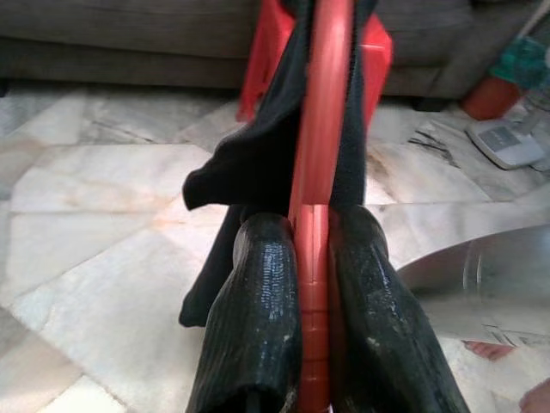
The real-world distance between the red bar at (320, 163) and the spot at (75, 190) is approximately 38 in.
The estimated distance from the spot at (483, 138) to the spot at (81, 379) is 59 in.
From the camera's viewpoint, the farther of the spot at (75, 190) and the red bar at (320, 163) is the spot at (75, 190).
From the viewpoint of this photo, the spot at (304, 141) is 3 in away.
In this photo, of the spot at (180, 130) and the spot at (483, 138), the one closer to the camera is the spot at (180, 130).
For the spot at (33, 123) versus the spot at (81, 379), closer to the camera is the spot at (81, 379).
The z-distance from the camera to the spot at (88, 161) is 37 in.
